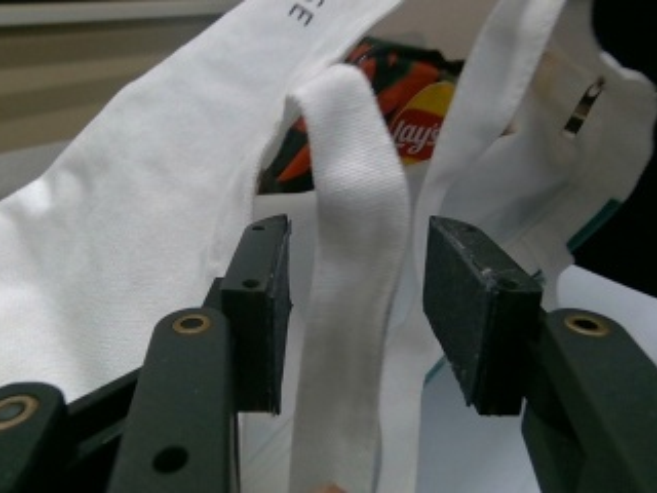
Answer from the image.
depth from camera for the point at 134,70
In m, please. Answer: The distance from the camera to the point at 134,70 is 1.506 m.
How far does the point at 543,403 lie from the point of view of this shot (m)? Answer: From where the picture was taken, the point at 543,403 is about 0.071 m away.
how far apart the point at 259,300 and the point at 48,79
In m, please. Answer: The 3D distance between the point at 259,300 and the point at 48,79 comes to 1.598 m.
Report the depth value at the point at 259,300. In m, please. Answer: Along the camera's viewing axis, the point at 259,300 is 0.075 m out.
